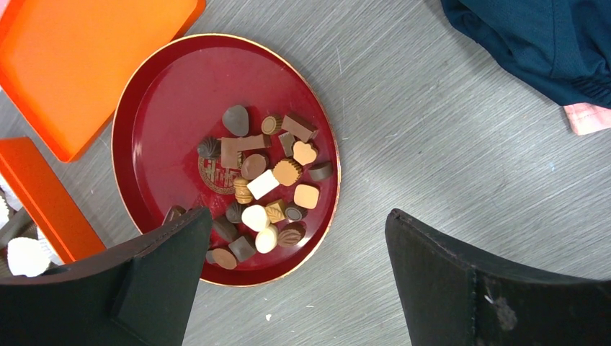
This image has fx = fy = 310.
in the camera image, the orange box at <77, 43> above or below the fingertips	above
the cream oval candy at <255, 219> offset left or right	left 51 millimetres
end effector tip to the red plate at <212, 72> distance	277 millimetres
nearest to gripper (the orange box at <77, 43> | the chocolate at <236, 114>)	the chocolate
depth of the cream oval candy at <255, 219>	369 millimetres
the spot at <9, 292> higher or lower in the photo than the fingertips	lower
